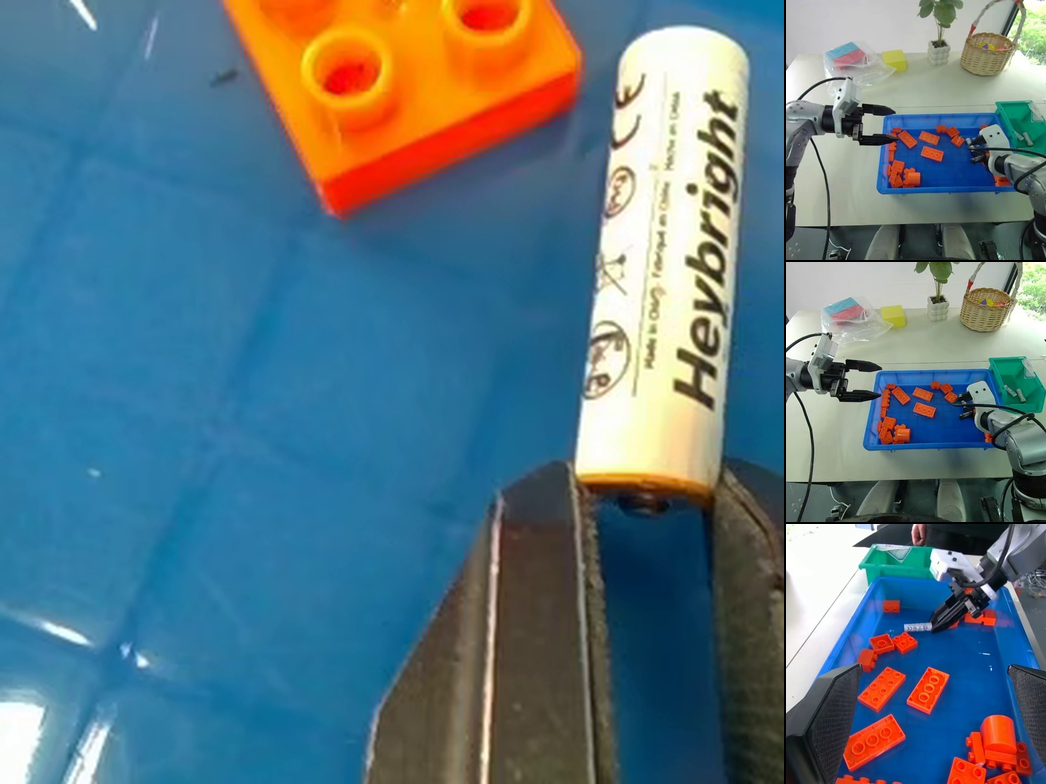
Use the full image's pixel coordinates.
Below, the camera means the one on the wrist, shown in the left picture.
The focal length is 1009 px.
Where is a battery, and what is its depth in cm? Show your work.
Pixel: (662, 254)
Endpoints: (599, 255), (734, 268)
Size in pixels = √((734 - 599)² + (268 - 255)²) = 136 px
Actual size ≈ 1.4 cm
Depth = focal length · actual size / size in pixels = 1009 · 1.4 / 136 = 10.4 cm
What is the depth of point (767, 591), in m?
0.073
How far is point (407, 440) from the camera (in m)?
0.113
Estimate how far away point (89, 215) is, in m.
0.120
